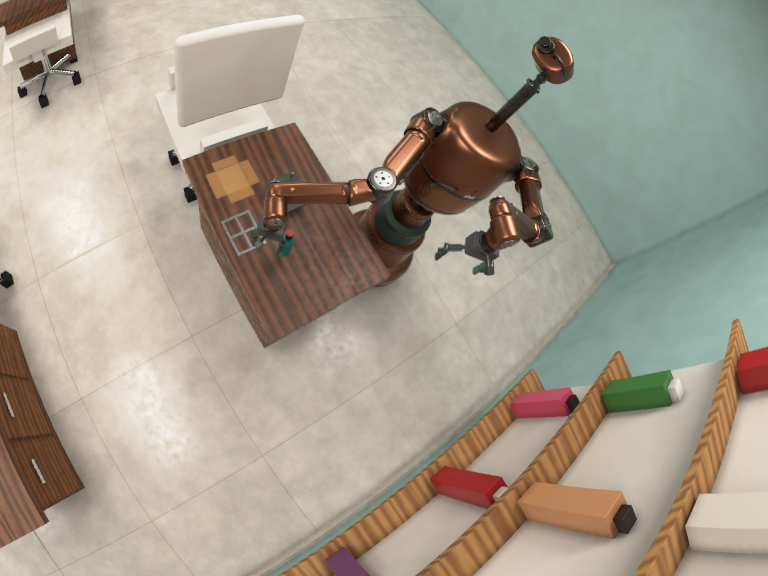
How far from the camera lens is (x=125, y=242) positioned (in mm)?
1966

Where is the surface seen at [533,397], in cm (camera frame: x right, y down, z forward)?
(75.4, 55.2, 175.7)

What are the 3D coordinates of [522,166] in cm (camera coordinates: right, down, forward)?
(58.0, -50.9, 146.1)

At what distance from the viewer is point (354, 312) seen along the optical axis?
7.991ft

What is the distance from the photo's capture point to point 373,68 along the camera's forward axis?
3.226 metres

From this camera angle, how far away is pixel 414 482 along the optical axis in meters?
1.563

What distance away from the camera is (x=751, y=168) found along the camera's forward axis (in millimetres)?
2096

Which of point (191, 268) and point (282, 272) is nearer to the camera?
point (282, 272)

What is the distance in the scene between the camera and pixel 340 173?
106.76 inches

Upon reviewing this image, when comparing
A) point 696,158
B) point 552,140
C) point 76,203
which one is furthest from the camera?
point 552,140

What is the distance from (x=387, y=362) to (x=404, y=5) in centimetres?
431.1

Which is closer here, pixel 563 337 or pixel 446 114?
pixel 446 114

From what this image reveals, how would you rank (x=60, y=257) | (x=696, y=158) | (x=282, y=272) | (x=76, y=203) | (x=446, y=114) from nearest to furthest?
(x=446, y=114) → (x=282, y=272) → (x=60, y=257) → (x=76, y=203) → (x=696, y=158)

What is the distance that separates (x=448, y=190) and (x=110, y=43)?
129.41 inches

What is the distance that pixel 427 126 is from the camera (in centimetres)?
131.5

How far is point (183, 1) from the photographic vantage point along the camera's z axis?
2.648 metres

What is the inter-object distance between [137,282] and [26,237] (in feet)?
3.073

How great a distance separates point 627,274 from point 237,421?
11.539ft

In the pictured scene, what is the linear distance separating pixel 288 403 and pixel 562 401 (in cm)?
149.1

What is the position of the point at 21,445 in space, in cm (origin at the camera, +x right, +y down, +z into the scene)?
(-162.2, 70.5, 103.2)

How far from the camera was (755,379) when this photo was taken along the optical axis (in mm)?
760

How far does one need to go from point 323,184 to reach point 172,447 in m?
1.680

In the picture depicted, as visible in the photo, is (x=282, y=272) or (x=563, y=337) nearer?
(x=282, y=272)
